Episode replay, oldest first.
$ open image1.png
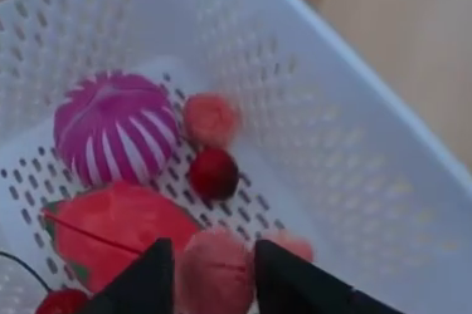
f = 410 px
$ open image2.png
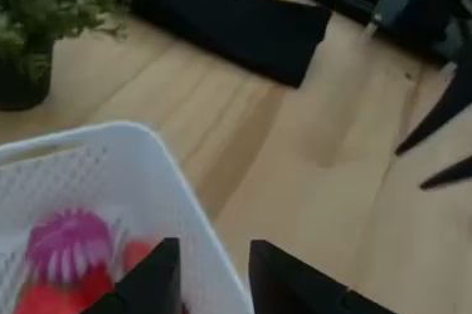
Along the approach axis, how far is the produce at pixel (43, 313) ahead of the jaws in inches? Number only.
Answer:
3
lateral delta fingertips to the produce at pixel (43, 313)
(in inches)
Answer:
left by 3
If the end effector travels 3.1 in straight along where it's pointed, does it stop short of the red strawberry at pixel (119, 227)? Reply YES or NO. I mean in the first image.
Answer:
NO.
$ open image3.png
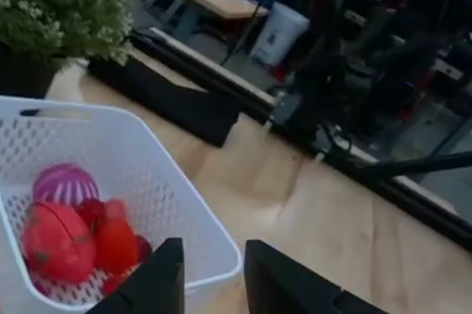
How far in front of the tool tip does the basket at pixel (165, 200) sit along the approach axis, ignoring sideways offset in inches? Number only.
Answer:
9
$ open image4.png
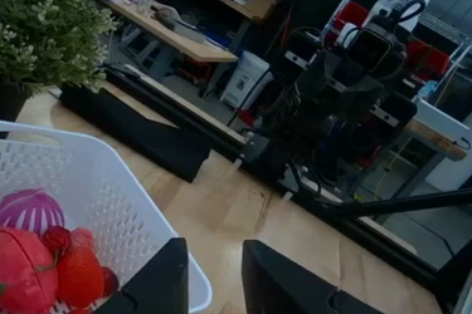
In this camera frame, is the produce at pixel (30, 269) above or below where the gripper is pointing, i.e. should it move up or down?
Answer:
down
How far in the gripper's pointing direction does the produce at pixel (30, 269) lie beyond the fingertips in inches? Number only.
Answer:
5
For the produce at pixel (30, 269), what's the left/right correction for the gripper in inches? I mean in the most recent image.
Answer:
left by 4
